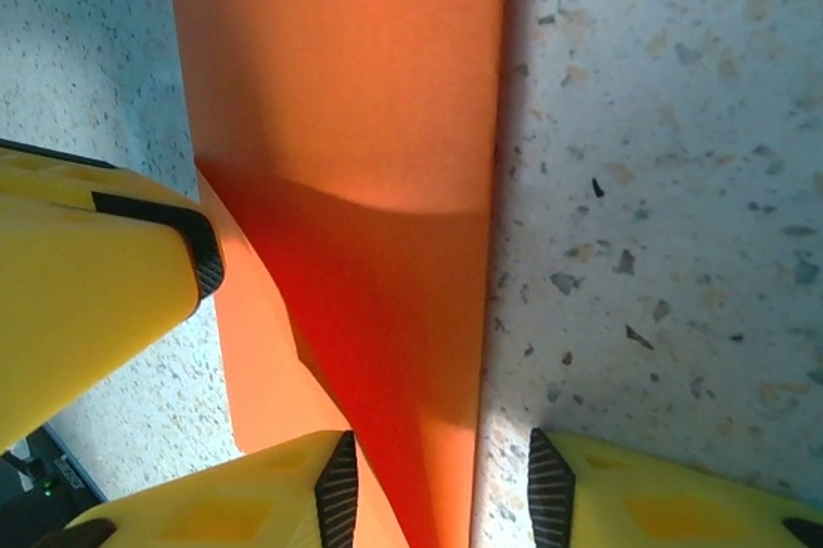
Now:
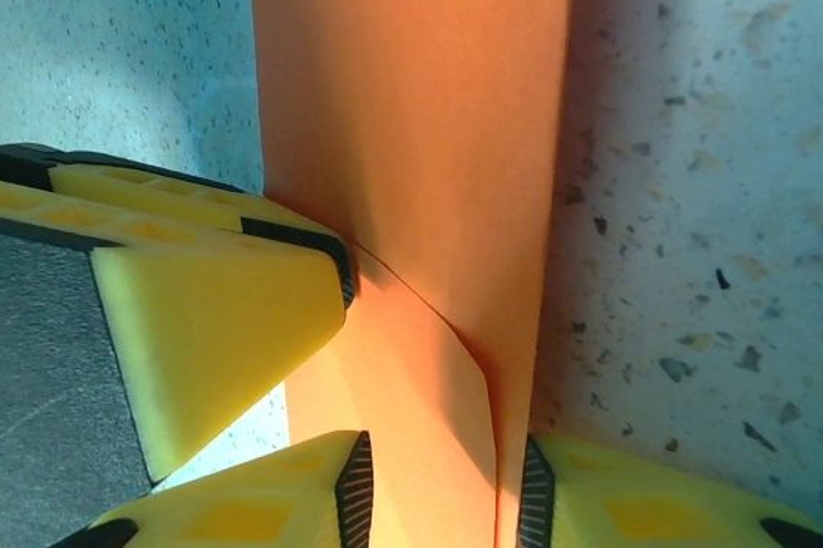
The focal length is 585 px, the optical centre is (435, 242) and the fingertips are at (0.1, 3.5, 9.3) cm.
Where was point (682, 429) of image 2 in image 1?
[574, 341]
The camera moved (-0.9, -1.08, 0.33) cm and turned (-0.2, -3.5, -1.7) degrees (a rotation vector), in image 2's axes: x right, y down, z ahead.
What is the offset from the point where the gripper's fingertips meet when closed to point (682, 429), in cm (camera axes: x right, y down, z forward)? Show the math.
In image 1: (574, 341)
Lens distortion: small
Without the rotation = (574, 341) rotated by (0.2, 3.5, 1.7) degrees = (609, 345)
Parallax in y = 345 - 429 = -84 px
Pixels from centre = 345 - 242 = 103 px
Depth = (focal length * move down - pixels from centre * move ahead) / parallax = (585 * (-1.08) - 103 * 0.33) / (-84) = (-631.8 - 33.99) / (-84) = -665.79 / (-84) = 7.9 cm
Right of the camera = (x - centre x) * depth / focal length = (682 - 435) * 7.9 / 585 = 3.3 cm
Down from the camera = (y - centre y) * depth / focal length = (429 - 242) * 7.9 / 585 = 2.5 cm
From the fingertips = (right, down, depth) - fingertips = (3.3, 2.5, 7.9) - (0.1, 3.5, 9.3) = (3.2, -1.0, -1.4) cm
Is that point where the fingertips would close? maybe
